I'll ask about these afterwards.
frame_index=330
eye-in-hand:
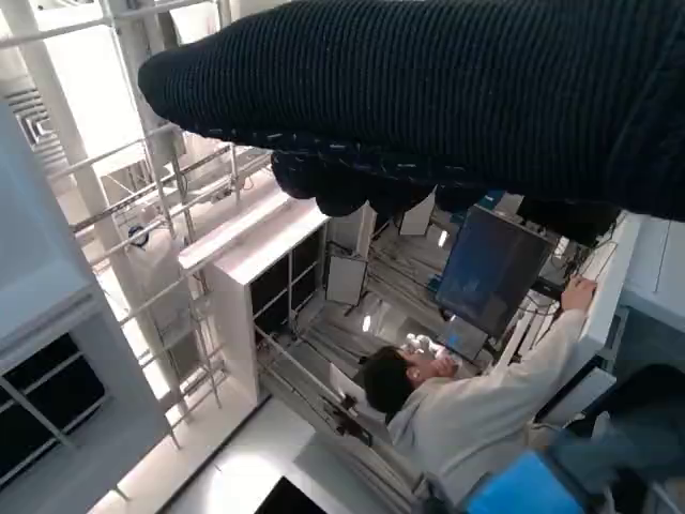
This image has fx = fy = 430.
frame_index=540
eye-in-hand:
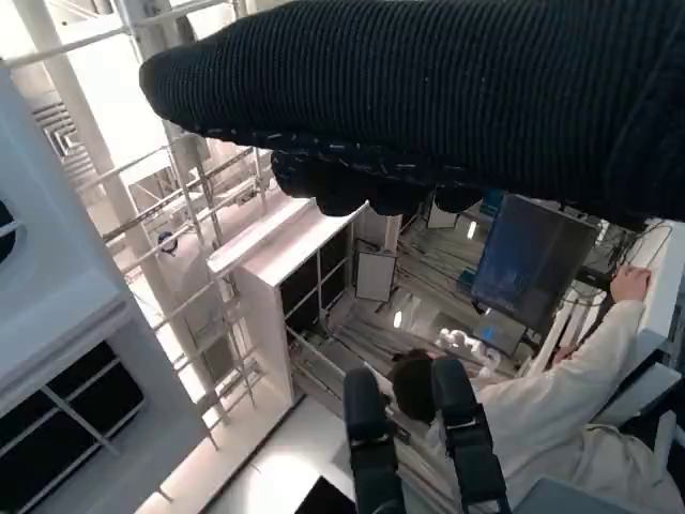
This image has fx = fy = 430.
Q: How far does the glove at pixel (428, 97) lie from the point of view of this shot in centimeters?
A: Around 6.6 centimeters.
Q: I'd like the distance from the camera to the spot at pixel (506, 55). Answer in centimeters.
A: Around 6.0 centimeters.
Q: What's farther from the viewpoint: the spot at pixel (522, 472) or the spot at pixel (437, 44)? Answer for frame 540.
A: The spot at pixel (522, 472).
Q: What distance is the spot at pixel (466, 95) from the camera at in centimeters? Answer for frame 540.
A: Around 6.4 centimeters.
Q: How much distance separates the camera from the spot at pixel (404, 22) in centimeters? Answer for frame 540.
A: Around 6.7 centimeters.
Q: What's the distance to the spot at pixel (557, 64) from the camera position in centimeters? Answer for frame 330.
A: Around 5.7 centimeters.
